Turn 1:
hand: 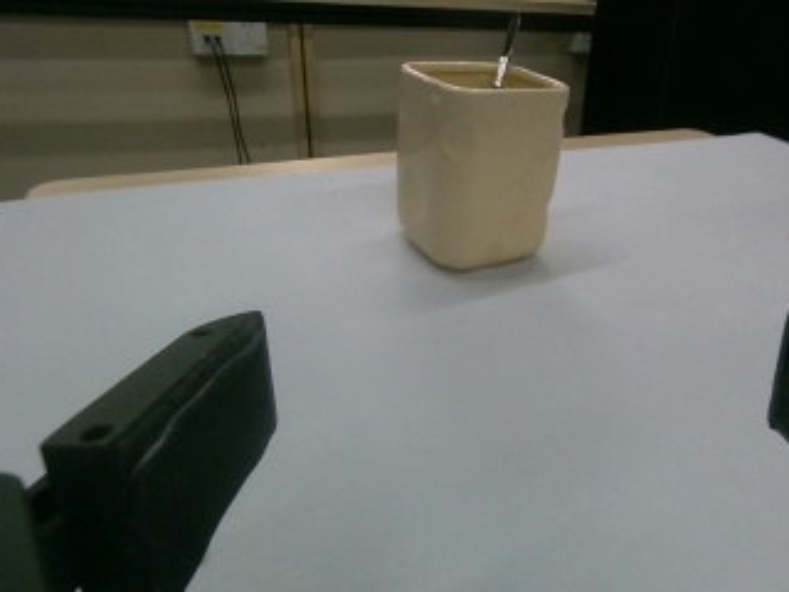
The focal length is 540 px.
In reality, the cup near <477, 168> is 3.8 inches wide.
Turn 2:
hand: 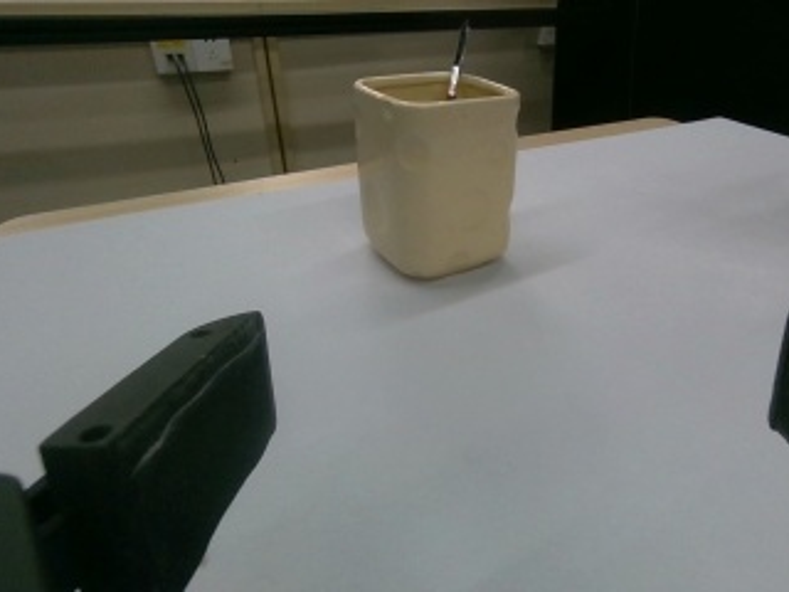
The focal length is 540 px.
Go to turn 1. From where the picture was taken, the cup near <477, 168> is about 11.4 inches away.
